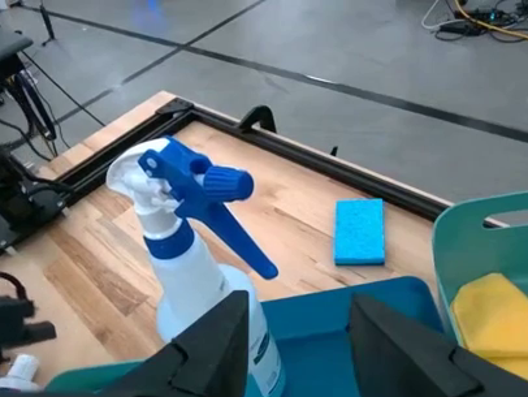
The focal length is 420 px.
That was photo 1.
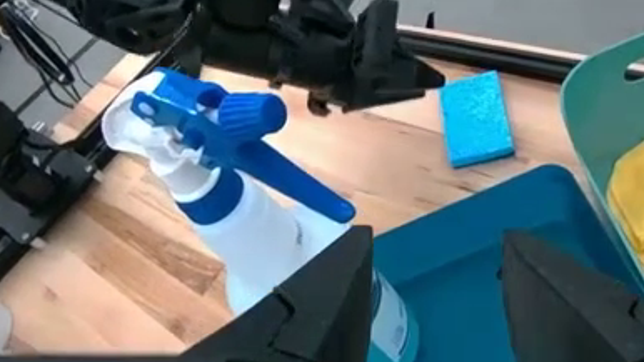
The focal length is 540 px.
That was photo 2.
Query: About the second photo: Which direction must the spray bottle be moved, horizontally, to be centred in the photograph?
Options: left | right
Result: right
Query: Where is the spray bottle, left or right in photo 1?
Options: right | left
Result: left
